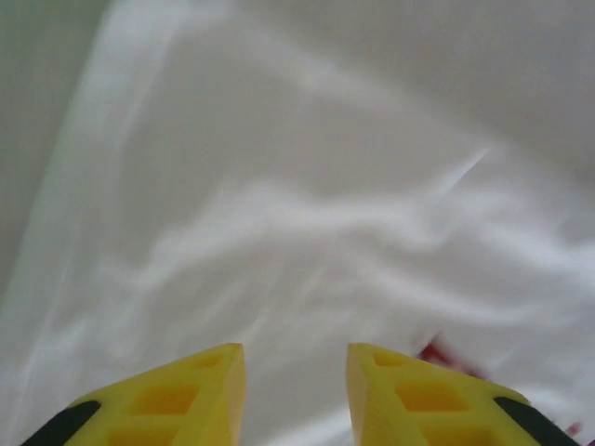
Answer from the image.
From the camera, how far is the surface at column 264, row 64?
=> About 14.9 centimeters.
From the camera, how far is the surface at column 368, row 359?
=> About 7.9 centimeters.
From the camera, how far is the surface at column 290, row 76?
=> About 15.3 centimeters.
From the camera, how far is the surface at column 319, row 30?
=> About 15.5 centimeters.
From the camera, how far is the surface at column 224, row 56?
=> About 14.4 centimeters.
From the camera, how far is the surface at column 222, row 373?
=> About 7.3 centimeters.
